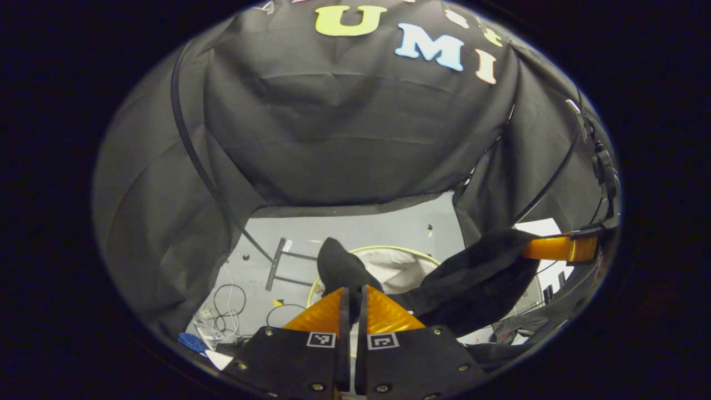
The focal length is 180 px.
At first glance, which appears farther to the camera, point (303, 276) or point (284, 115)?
point (303, 276)

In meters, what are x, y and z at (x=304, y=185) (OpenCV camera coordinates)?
(-0.285, -0.114, 0.972)

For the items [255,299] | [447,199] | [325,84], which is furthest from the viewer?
[447,199]

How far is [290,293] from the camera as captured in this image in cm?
81.7

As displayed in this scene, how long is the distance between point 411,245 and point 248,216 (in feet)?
3.511

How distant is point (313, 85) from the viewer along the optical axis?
547 millimetres

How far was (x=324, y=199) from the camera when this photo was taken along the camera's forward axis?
1084mm

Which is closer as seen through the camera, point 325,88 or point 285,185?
point 325,88

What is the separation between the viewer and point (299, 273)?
0.886 metres

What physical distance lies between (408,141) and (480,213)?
3.050 ft

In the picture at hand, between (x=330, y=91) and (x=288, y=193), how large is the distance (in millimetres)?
685

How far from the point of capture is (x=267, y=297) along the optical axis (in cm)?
77.8

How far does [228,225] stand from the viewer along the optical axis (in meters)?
0.822

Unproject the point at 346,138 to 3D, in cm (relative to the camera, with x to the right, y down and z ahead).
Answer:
(-4.0, -34.3, 76.8)

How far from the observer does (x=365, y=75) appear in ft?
1.740

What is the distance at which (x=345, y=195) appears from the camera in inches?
42.23

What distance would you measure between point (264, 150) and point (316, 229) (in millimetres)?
599

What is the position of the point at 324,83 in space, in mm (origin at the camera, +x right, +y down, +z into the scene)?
(-123, -546, 546)

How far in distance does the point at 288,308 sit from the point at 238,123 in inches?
43.38

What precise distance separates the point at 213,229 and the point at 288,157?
61.0 cm

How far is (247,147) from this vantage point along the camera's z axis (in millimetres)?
717

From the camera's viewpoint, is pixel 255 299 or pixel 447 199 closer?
pixel 255 299

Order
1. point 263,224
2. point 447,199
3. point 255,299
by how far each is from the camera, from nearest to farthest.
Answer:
point 255,299 → point 263,224 → point 447,199
